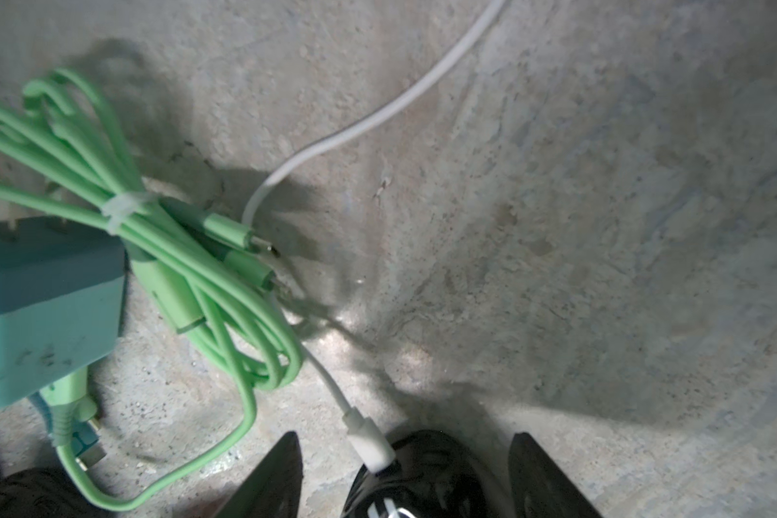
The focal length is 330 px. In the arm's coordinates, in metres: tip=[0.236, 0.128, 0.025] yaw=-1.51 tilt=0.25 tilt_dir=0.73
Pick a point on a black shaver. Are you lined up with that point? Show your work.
Black shaver: at (410, 503)
Spot straight below the gripper: (413, 396)
Error right in the image ~ 0.002 m
Error up in the image ~ -0.014 m
Image right, in the arm's axes = (cos(yaw), sin(yaw)) = (cos(-1.51), sin(-1.51)) = (0.061, -0.998)
Image up, in the arm's axes = (-sin(yaw), cos(yaw)) = (0.998, 0.061)
Move = error right * image right + error up * image up = 0.002 * (0.061, -0.998) + (-0.014) * (0.998, 0.061) = (-0.014, -0.003) m
Target = tip + move = (0.236, 0.128) + (-0.014, -0.003) = (0.222, 0.125) m
Distance to move = sqrt((-0.014)**2 + (-0.003)**2) = 0.014 m
Lined up (within 0.02 m)? 0.014 < 0.02, so yes
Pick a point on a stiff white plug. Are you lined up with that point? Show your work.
Stiff white plug: at (369, 445)
Spot straight below the gripper: (413, 396)
Error right in the image ~ -0.012 m
Error up in the image ~ -0.007 m
Image right, in the arm's axes = (cos(yaw), sin(yaw)) = (cos(-1.51), sin(-1.51)) = (0.061, -0.998)
Image up, in the arm's axes = (-sin(yaw), cos(yaw)) = (0.998, 0.061)
Move = error right * image right + error up * image up = -0.012 * (0.061, -0.998) + (-0.007) * (0.998, 0.061) = (-0.008, 0.012) m
Target = tip + move = (0.236, 0.128) + (-0.008, 0.012) = (0.228, 0.140) m
Distance to move = sqrt((-0.008)**2 + 0.012**2) = 0.014 m
Lined up (within 0.02 m)? 0.014 < 0.02, so yes
